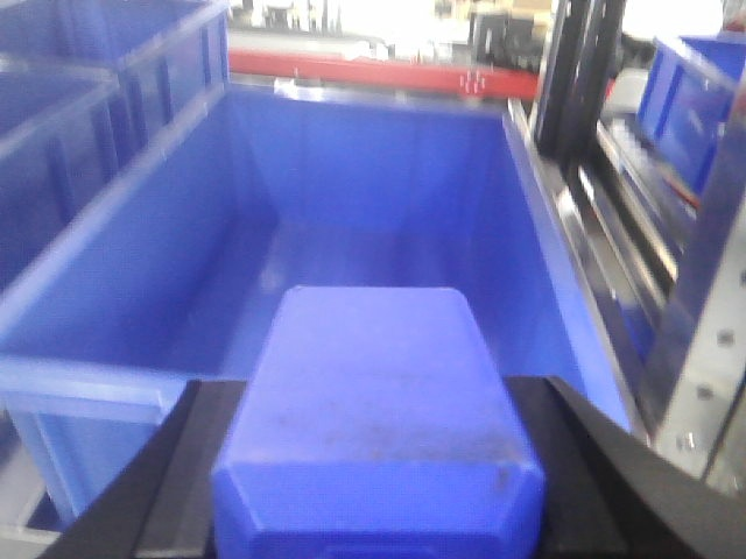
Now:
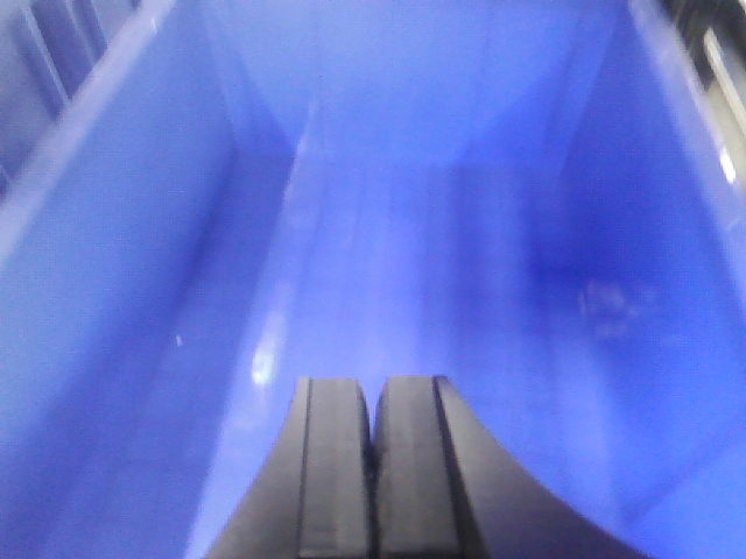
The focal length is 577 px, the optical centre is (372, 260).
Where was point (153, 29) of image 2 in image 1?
[202, 117]
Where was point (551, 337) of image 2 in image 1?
hidden
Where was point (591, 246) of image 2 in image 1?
[485, 275]
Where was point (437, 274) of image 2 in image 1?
hidden
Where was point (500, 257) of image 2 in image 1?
[425, 287]
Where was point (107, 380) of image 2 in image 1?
[150, 322]
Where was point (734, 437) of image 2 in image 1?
[537, 323]
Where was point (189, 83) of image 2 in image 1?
[217, 156]
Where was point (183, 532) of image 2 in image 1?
hidden
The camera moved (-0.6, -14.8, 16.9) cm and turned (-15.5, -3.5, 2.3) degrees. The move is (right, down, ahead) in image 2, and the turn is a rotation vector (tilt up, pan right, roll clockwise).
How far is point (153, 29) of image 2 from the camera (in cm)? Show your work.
Same point in image 1: (202, 117)
Lens distortion: small
Corrected for the turn = (202, 117) rotated by (15.5, 3.5, -2.3) degrees = (214, -54)
Shift in y = -54 − 29 = -83 px
Pixels from centre = -54 − 260 = -314 px
Depth = (focal length × move down − pixels from centre × move ahead) ÷ shift = (577 × (-14.8) − (-314) × 16.9) ÷ (-83) = (-8539.6 − (-5306.6)) ÷ (-83) = -3233 ÷ (-83) = 39.0 cm
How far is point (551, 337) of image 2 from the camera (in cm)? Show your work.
Same point in image 1: hidden, so can't triangulate
Depth by eye ≈ 42.3 cm
